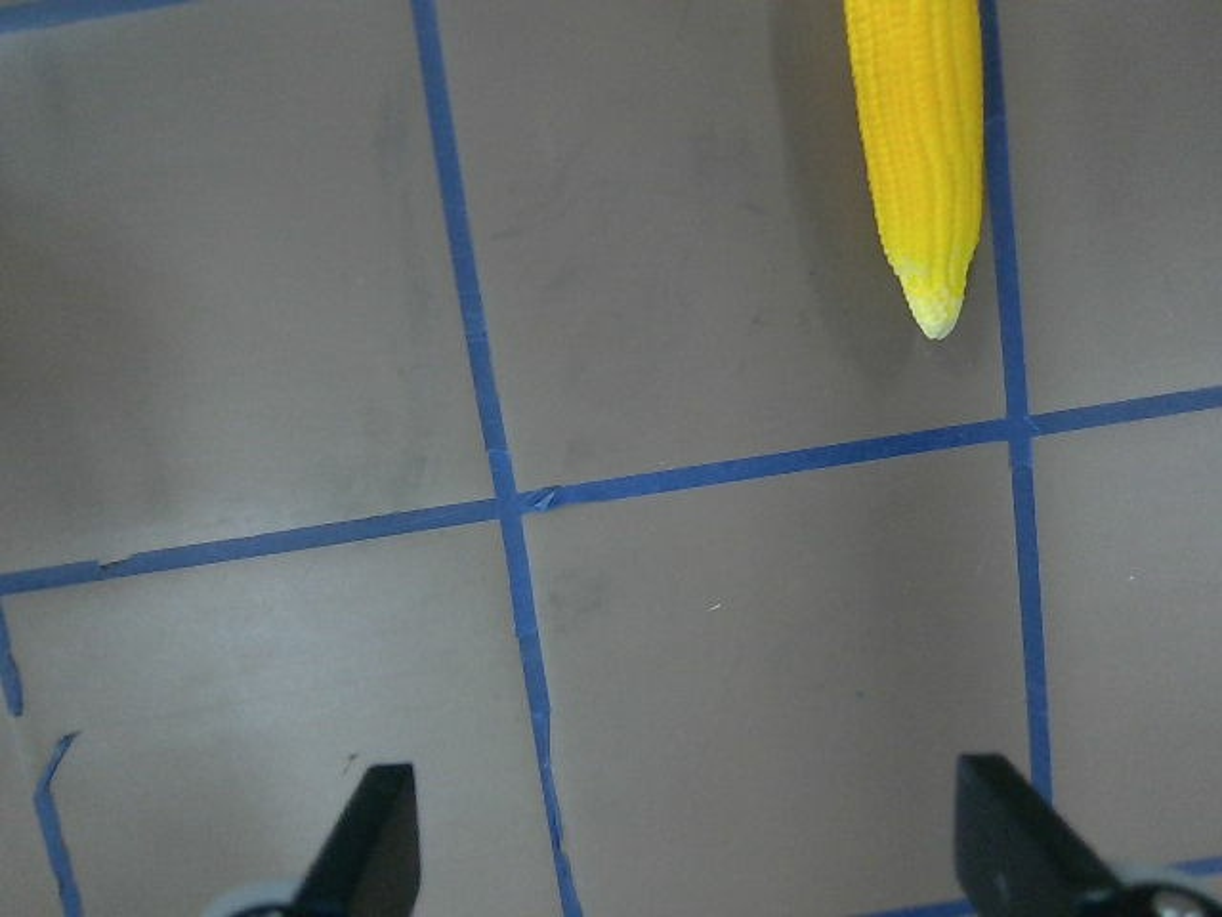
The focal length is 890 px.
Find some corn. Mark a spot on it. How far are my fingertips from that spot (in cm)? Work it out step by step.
Where the fingertips would meet: at (680, 780), depth ~ 16.0 cm
Corn: at (919, 153), depth ~ 34.9 cm
Forward = object depth - fingertip depth = 34.9 - 16.0 = 18.9 cm
Right of the fingertips ~ 10.8 cm
Down from the fingertips ~ -17.9 cm
Straight-line distance = sqrt(forward**2 + right**2 + down**2) = sqrt(18.9**2 + 10.8**2 + (-17.9)**2) = 28.2 cm
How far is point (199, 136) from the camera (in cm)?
37.7
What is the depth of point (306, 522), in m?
0.406
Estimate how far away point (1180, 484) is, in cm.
41.5
